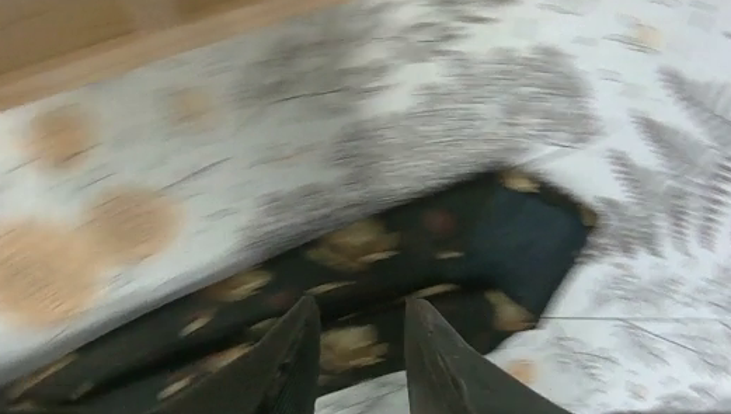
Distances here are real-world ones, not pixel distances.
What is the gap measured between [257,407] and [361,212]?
16.6cm

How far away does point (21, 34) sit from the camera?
193 millimetres

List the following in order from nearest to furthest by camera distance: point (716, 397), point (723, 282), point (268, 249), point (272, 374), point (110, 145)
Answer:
point (272, 374), point (110, 145), point (268, 249), point (723, 282), point (716, 397)

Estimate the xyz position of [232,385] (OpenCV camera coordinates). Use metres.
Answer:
(-0.020, 0.026, 0.088)

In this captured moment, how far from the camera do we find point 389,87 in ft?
0.743

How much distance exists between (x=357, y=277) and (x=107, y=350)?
4.04 inches

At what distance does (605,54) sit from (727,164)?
0.084 m

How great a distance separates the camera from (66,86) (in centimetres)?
16.0

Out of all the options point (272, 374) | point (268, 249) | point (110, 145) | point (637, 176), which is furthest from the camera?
point (637, 176)

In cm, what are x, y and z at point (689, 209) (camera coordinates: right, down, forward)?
(14.7, 0.1, 27.3)

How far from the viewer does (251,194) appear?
0.231 meters

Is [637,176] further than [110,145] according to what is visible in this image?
Yes

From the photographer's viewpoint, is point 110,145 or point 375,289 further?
point 375,289

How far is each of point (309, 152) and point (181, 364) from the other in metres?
0.100

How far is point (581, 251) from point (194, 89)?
0.175 metres

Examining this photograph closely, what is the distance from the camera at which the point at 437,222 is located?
24.2 cm

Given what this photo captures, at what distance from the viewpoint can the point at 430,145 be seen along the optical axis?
0.238 m

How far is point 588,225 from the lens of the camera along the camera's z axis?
264 mm

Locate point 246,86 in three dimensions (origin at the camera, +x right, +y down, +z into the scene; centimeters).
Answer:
(-4.2, -4.2, 21.6)

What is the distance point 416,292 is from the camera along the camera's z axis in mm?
253

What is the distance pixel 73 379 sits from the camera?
23.6 cm

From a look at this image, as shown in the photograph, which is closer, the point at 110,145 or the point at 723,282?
the point at 110,145

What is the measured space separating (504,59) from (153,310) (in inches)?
6.59
